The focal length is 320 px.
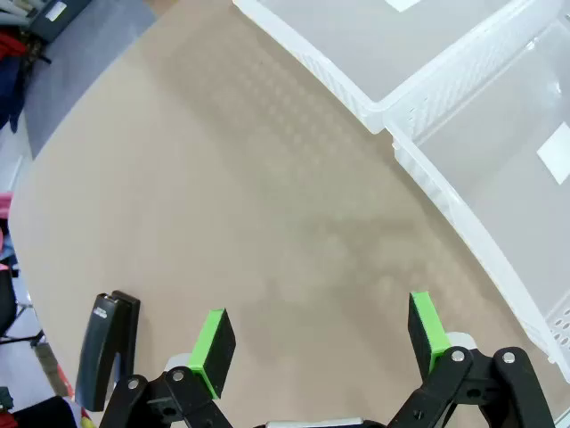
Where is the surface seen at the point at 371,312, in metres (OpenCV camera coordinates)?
(0.064, 0.071, 0.233)

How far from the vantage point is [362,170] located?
0.244m

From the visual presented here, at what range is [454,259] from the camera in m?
0.221

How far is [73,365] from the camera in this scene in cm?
29.9

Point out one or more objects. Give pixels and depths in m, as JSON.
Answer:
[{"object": "black stapler", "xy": [107, 350], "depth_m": 0.239}]

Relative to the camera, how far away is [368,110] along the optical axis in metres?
0.174

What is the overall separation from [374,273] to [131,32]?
2.008 m

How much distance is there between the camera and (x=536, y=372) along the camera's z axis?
0.629 ft

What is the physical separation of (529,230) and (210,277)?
266 mm

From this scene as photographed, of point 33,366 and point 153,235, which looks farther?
point 33,366

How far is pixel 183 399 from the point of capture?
0.085 meters

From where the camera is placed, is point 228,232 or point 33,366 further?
point 33,366

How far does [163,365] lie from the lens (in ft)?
0.884

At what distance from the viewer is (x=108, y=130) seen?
0.312 meters

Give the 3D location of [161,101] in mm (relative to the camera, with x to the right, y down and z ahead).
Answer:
(-127, -120, 297)

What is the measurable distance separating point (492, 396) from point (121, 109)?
38.4cm

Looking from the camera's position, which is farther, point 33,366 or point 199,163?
point 33,366

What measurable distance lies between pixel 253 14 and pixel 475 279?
0.847 feet
